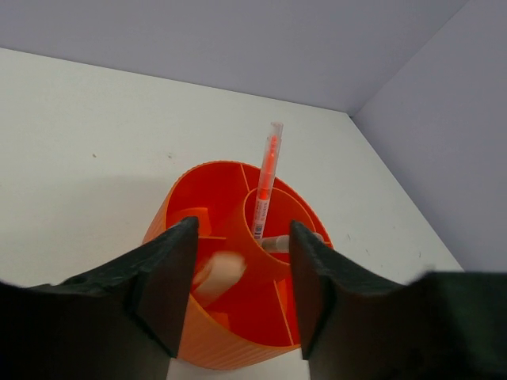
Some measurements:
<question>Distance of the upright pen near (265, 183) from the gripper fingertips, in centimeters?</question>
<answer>around 6.4 cm</answer>
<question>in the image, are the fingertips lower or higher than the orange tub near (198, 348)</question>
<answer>higher</answer>
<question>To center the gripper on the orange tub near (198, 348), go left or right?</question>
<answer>left</answer>
